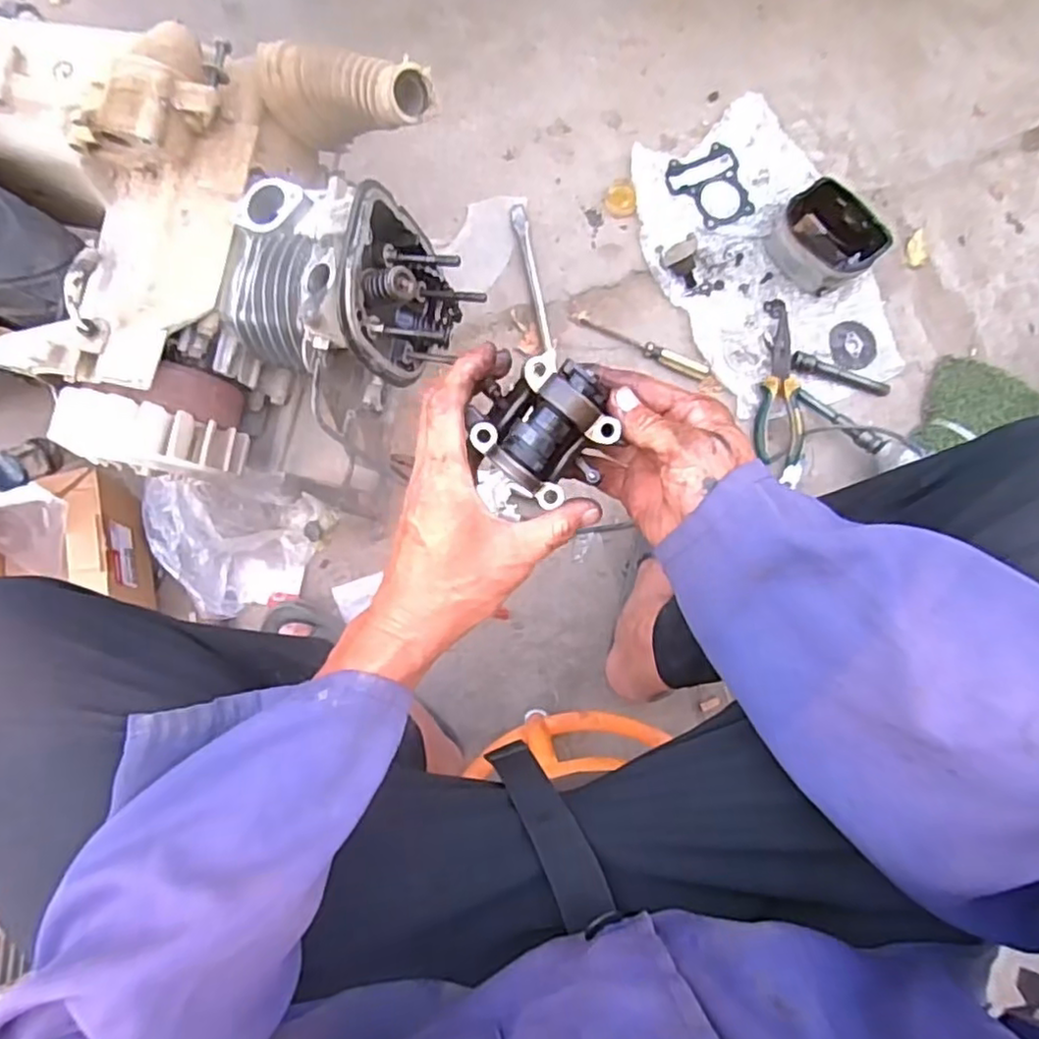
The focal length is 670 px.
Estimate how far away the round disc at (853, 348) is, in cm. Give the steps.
Opposite edges: (853, 321), (853, 370)
Real span ≈ 6.3 cm
Apparent span = 370 − 321 = 49 px
Depth = focal length × real span ÷ apparent span = 670 × 6.3 ÷ 49 = 86.1 cm
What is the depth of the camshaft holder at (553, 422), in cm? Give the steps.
Opposite edges: (480, 460), (604, 385)
Real span ≈ 8.4 cm
Apparent span = √((604 − 480)² + (460 − 385)²) = 145 px
Depth = focal length × real span ÷ apparent span = 670 × 8.4 ÷ 145 = 38.8 cm
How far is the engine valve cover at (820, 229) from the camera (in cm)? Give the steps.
Opposite edges: (786, 278), (862, 201)
Real span ≈ 13.3 cm
Apparent span = √((862 − 786)² + (278 − 201)²) = 108 px
Depth = focal length × real span ÷ apparent span = 670 × 13.3 ÷ 108 = 82.5 cm
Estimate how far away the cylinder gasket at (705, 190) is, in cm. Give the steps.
Opposite edges: (711, 144), (740, 219)
Real span ≈ 10.1 cm
Apparent span = √((740 − 711)² + (219 − 144)²) = 80 px
Depth = focal length × real span ÷ apparent span = 670 × 10.1 ÷ 80 = 84.6 cm
